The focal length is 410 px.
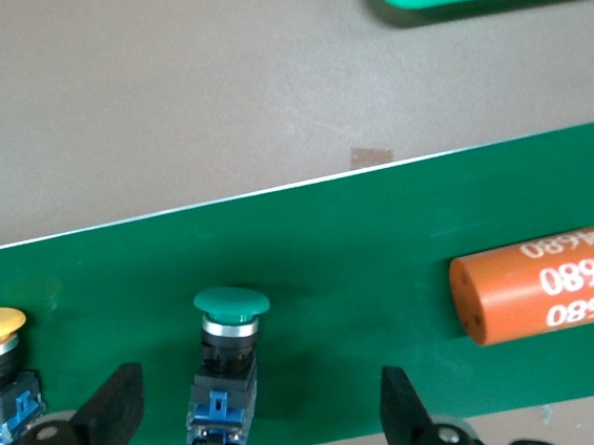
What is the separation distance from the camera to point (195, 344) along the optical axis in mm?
224

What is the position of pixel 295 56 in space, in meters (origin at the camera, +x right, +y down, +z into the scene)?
(-0.001, -0.114, 0.279)

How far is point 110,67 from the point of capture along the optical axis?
283 millimetres

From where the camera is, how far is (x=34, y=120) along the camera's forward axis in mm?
288

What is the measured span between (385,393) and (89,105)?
0.27 metres

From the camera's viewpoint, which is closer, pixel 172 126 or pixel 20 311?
pixel 20 311

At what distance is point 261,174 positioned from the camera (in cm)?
28.7

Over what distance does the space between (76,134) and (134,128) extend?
0.140 ft

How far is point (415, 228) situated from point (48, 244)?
199 millimetres

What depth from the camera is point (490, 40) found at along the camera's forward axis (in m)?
0.27

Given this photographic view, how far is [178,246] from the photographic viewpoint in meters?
0.22

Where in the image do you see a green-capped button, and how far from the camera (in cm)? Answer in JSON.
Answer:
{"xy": [229, 363], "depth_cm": 19.9}

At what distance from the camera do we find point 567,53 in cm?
27.3

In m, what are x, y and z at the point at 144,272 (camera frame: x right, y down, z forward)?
(-0.083, 0.027, 0.221)

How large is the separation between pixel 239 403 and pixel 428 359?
0.343ft

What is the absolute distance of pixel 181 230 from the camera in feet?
0.71

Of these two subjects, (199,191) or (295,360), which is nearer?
(295,360)

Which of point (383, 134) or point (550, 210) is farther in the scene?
point (383, 134)
